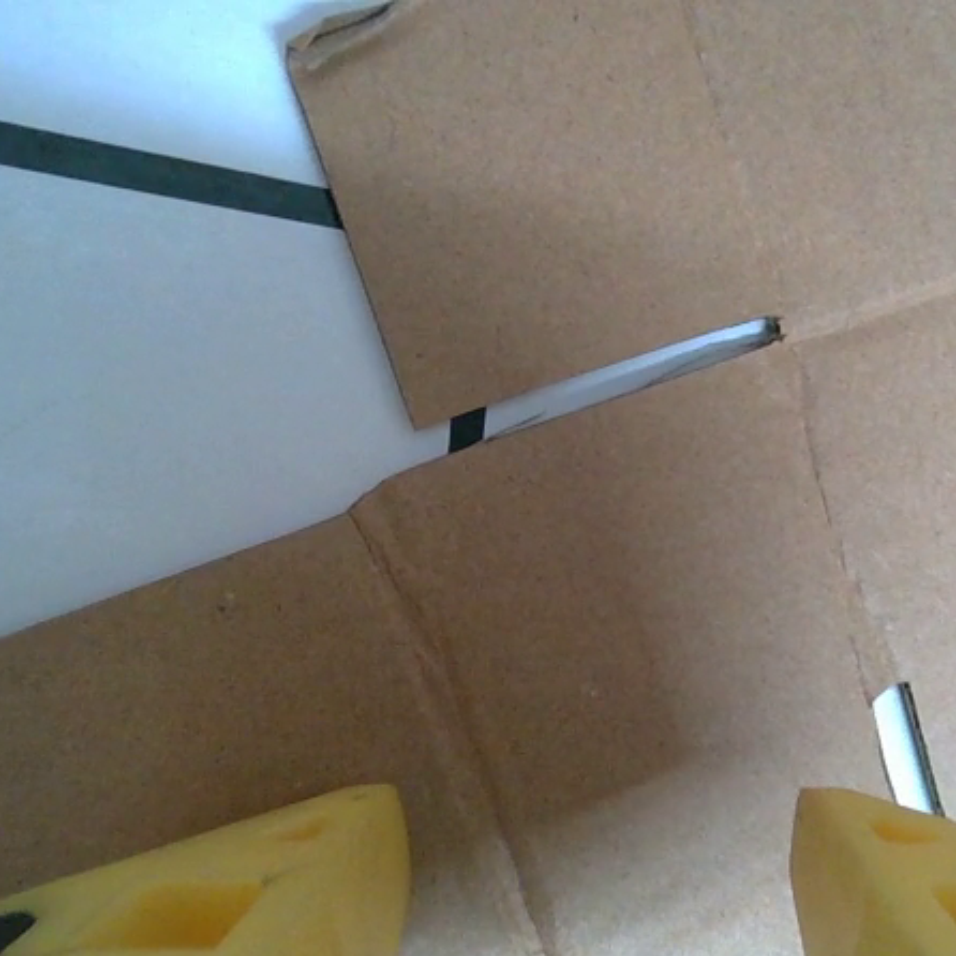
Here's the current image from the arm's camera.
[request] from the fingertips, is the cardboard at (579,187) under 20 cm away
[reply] Yes.
